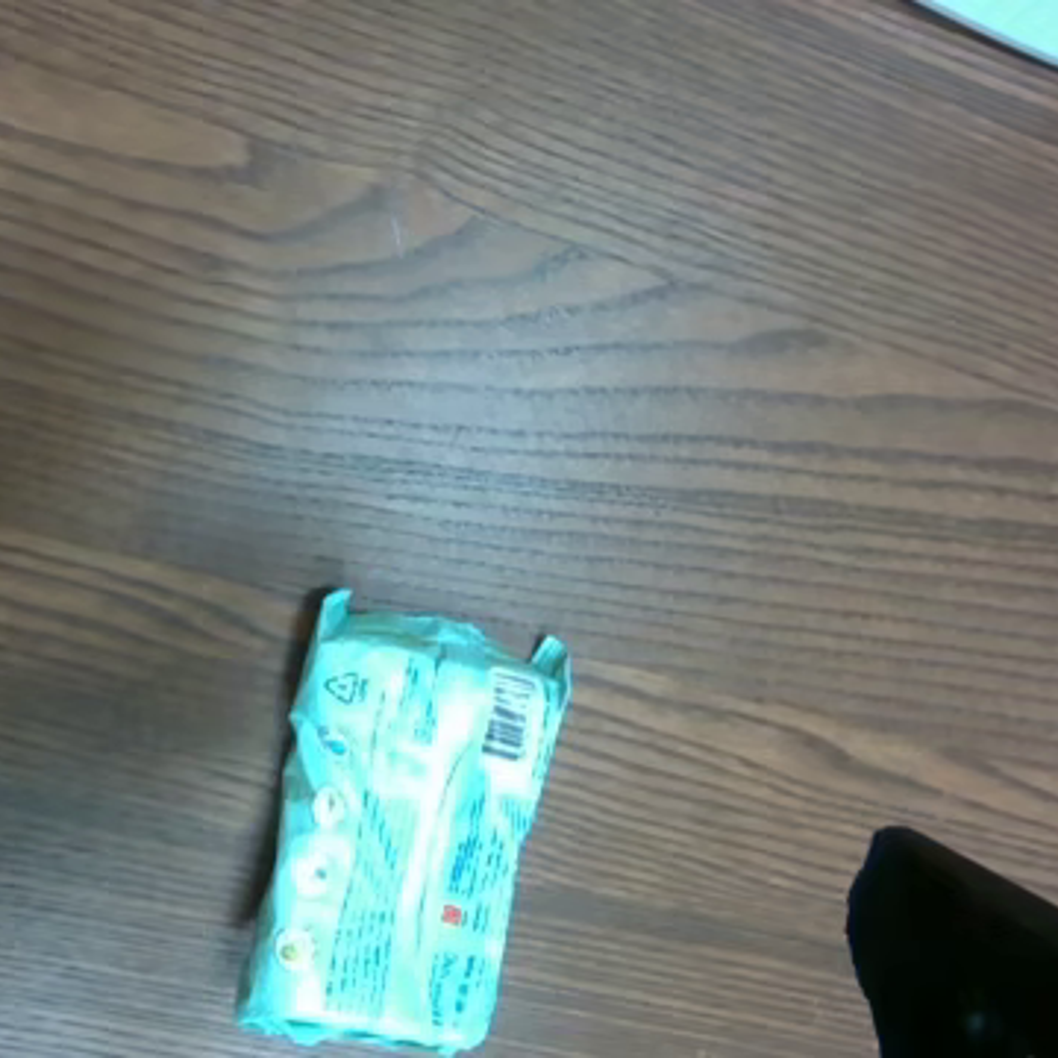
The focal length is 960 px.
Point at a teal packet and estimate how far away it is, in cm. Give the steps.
Position in the image: (427, 715)
Edges: (284, 808), (517, 861)
Apparent size = sqrt((517 - 284)^2 + (861 - 808)^2) = 239 px
Physical size: about 6.7 cm
Distance = focal length * physical size / apparent size = 960 * 6.7 / 239 = 26.9 cm
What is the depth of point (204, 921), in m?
0.285
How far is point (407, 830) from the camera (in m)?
0.269
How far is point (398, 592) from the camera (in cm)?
28.7
